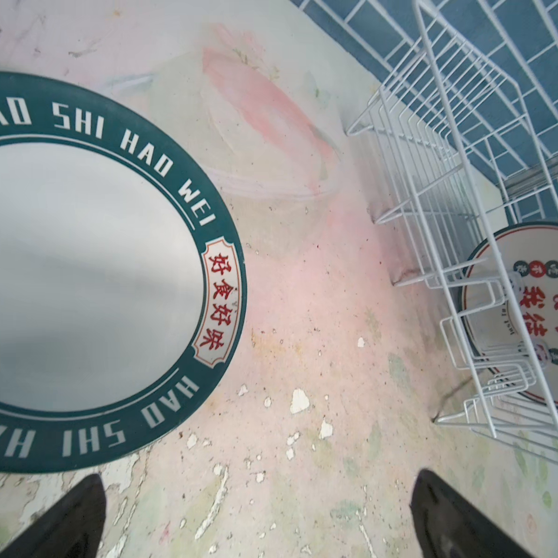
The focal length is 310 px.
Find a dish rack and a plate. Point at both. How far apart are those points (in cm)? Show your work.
Dish rack: pixel (428, 126), depth ≈ 56.2 cm
Plate: pixel (34, 277), depth ≈ 15.9 cm
Difference across the image ≈ 51.0 cm
Depth difference = 56.2 − 15.9 = 40.3 cm
Distance = √(difference across the image² + depth difference²) = √(51.0² + 40.3²) = 65.0 cm
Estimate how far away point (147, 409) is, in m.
0.156
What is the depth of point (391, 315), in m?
0.357
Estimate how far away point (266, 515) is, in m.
0.218
